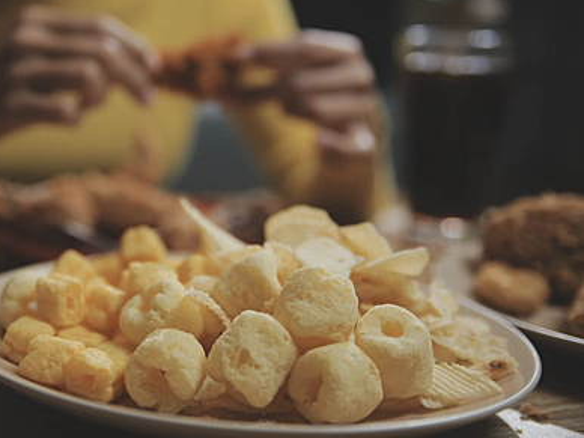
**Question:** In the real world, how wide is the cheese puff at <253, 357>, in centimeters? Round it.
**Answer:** 3

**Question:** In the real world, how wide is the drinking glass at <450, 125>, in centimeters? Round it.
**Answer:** 7

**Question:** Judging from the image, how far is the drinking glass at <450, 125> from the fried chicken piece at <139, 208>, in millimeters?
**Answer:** 254

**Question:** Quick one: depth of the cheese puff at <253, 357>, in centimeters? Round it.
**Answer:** 44

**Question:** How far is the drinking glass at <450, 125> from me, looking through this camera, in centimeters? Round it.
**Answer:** 85

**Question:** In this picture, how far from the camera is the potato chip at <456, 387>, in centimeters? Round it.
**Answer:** 47

